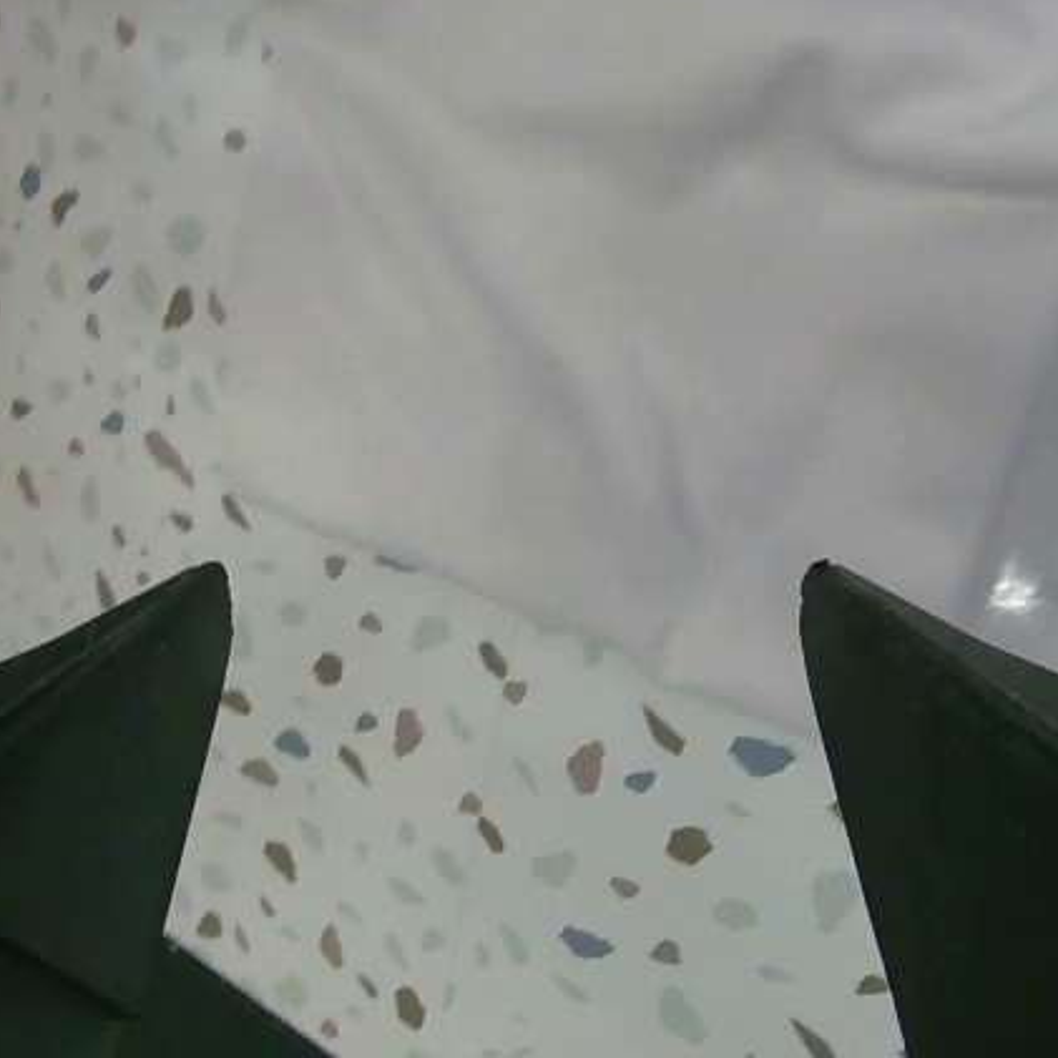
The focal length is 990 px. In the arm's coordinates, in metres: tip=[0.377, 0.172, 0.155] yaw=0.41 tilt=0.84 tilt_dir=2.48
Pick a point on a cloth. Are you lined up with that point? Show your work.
Cloth: at (684, 217)
Going straight down, the gripper lands at: (759, 464)
Error right in the picture ≈ -0.022 m
Error up in the picture ≈ 0.066 m
Picture right, in the arm's axes = (cos(yaw), sin(yaw)) = (cos(0.41), sin(0.41)) = (0.917, 0.399)
Picture up, in the arm's axes = (-sin(yaw), cos(yaw)) = (-0.399, 0.917)
Move = error right × picture right + error up × picture up = -0.022 × (0.917, 0.399) + 0.066 × (-0.399, 0.917) = (-0.047, 0.052) m
Target = tip + move = (0.377, 0.172) + (-0.047, 0.052) = (0.330, 0.224) m
Length of the move = √((-0.047)² + 0.052²) = 0.070 m
Lined up (within 0.02 m)? 0.070 ≥ 0.02, so no
